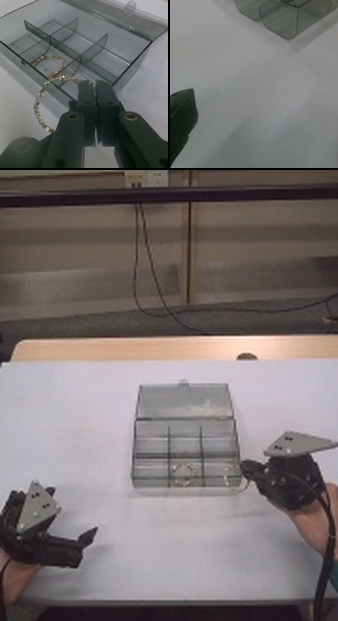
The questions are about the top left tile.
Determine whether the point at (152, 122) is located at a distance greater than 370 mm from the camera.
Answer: nope
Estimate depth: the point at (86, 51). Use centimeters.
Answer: 19.6 cm
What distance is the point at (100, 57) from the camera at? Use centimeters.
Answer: 22.3 cm
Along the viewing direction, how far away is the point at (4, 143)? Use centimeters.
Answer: 15.2 cm
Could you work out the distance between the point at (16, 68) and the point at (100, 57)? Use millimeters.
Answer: 120 mm
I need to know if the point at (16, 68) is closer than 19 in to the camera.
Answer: yep
